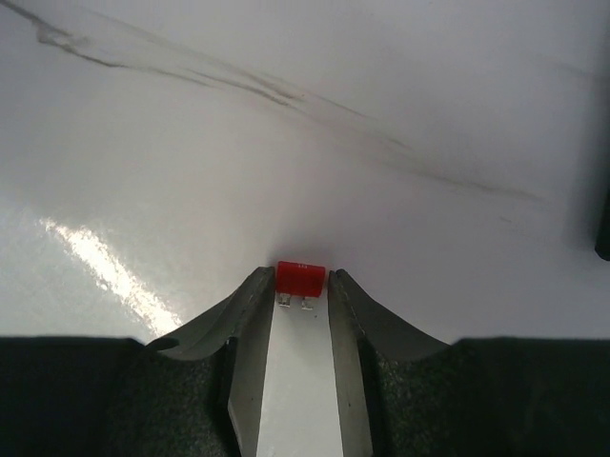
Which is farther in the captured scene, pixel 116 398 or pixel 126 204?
pixel 126 204

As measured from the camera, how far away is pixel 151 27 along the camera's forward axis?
133 mm

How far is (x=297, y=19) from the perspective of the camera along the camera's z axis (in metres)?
0.133

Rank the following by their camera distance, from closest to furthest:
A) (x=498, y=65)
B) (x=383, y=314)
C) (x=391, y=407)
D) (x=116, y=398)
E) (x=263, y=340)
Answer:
(x=116, y=398)
(x=391, y=407)
(x=383, y=314)
(x=263, y=340)
(x=498, y=65)

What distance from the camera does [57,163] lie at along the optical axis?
0.465 feet

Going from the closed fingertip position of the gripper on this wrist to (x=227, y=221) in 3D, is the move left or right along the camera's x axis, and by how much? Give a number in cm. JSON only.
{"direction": "left", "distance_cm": 2.6}

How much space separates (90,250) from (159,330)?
4.3cm

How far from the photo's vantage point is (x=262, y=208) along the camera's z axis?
147 millimetres

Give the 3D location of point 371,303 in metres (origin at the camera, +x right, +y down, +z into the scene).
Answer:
(0.017, 0.020, 0.102)

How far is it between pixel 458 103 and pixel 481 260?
2.48 inches

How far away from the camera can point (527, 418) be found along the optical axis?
30mm

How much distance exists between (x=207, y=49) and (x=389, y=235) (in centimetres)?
9.8

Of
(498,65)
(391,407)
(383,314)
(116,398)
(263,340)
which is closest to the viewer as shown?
(116,398)

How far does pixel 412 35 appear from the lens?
13.4 centimetres

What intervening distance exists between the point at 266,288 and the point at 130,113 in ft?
0.275

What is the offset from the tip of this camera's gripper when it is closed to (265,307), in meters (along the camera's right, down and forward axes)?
(-0.008, 0.006, -0.031)

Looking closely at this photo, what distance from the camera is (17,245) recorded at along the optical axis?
0.148m

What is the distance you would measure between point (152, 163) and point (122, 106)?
0.076 feet

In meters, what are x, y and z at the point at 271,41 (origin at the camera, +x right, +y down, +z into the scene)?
(-0.013, -0.068, 0.134)

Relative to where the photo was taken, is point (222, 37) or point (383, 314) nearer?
point (383, 314)

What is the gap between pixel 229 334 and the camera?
0.080 metres

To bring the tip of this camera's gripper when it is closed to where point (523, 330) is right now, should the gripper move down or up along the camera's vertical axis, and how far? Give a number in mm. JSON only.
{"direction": "down", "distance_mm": 25}

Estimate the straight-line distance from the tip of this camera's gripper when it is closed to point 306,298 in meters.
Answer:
0.012

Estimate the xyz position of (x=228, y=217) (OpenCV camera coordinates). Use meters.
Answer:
(-0.031, -0.005, 0.147)

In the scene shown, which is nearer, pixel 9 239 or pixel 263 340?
pixel 263 340

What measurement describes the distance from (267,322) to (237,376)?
5.2cm

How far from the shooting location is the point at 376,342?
75mm
